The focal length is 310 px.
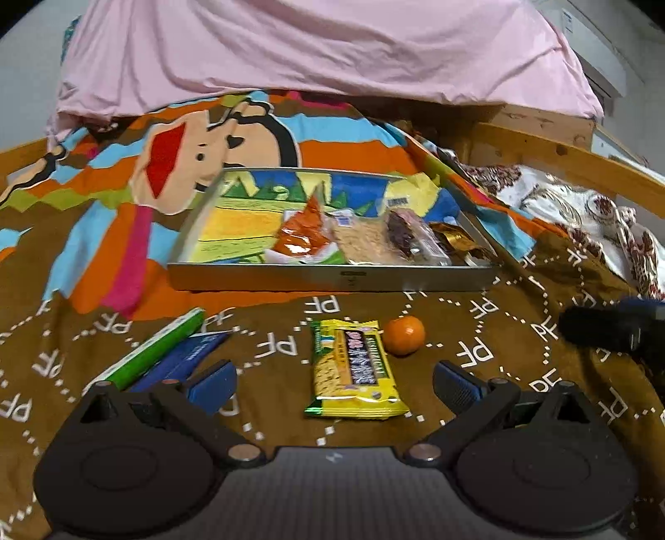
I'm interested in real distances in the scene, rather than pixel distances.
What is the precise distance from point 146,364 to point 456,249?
1.015 ft

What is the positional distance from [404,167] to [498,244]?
10.43 inches

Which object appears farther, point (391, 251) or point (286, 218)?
point (286, 218)

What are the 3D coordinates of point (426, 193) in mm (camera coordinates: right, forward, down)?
(149, 469, -155)

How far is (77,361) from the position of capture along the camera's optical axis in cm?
16.1

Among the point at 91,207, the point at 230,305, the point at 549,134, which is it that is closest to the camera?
the point at 230,305

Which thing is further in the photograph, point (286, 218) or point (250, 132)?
point (250, 132)

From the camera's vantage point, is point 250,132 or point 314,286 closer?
point 314,286

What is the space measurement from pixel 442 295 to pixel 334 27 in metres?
0.668

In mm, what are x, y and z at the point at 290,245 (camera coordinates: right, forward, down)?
(-44, 305, -43)

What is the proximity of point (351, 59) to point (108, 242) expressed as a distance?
0.632 meters

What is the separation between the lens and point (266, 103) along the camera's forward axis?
1.821 ft

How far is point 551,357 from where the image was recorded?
21.4cm

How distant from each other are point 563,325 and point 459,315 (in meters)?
0.108

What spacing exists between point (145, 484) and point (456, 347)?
0.746ft

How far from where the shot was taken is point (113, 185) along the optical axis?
379 millimetres

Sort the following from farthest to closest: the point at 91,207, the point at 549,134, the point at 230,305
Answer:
the point at 549,134 → the point at 91,207 → the point at 230,305

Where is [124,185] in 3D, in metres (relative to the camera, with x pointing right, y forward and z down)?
(-0.328, 0.380, -0.162)

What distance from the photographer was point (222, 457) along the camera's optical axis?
58 mm

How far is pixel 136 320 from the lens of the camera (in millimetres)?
233

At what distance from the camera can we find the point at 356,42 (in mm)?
547

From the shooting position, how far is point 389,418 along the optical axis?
176 millimetres

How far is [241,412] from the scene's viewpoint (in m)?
0.165
